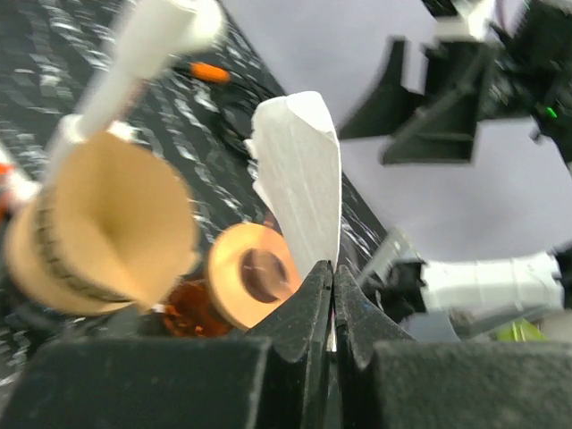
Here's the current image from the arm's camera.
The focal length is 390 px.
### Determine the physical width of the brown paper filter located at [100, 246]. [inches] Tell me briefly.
The brown paper filter located at [100, 246]: about 4.0 inches.

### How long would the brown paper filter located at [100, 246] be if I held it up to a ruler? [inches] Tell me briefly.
That's around 5.8 inches.

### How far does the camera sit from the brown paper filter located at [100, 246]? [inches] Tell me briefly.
It's 11.5 inches away.

